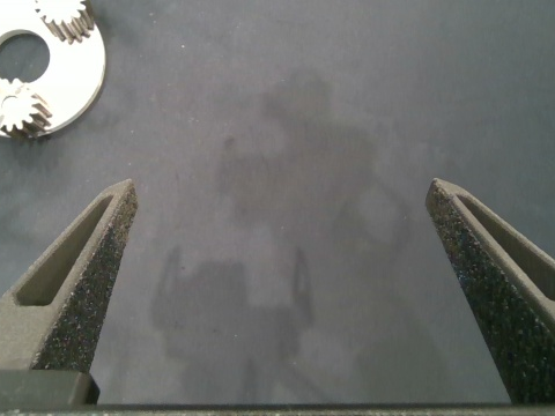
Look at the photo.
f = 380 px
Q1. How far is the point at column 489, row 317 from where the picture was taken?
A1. 96mm

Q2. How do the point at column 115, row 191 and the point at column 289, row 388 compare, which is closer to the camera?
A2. The point at column 115, row 191

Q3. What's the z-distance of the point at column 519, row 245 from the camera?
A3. 97mm

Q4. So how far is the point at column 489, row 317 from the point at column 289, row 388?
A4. 251mm

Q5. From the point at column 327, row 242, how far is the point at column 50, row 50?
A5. 290mm

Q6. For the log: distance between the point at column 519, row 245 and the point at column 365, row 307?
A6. 245mm

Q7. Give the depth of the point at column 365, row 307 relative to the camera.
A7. 329mm

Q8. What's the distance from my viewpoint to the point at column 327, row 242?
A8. 331mm

